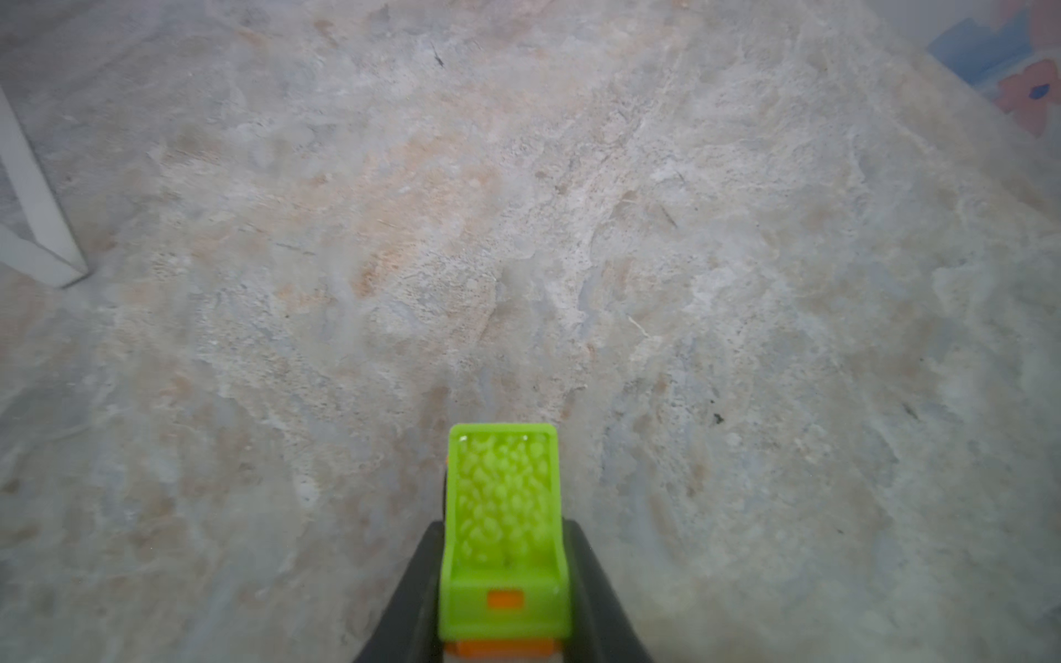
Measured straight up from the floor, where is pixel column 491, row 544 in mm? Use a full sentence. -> Measured up from the floor, pixel column 491, row 544 is at 55 millimeters.
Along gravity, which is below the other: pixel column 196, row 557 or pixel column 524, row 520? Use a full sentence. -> The one that's lower is pixel column 196, row 557.
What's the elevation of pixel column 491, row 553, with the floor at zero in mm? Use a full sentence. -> Measured up from the floor, pixel column 491, row 553 is at 55 millimeters.
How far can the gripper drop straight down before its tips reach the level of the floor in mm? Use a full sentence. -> To bring its tips level with the floor, the hand must descend 36 millimeters.
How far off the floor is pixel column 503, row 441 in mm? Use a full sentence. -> Pixel column 503, row 441 is 56 millimeters above the floor.
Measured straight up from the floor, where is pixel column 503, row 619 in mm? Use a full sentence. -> Measured up from the floor, pixel column 503, row 619 is at 59 millimeters.
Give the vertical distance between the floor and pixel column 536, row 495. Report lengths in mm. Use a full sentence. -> Pixel column 536, row 495 is 56 millimeters above the floor.
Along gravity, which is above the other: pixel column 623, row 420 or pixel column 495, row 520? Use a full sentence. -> The one that's higher is pixel column 495, row 520.
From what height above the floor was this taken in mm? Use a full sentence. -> The camera is 142 millimeters above the floor.
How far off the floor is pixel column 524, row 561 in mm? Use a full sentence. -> Pixel column 524, row 561 is 55 millimeters above the floor.
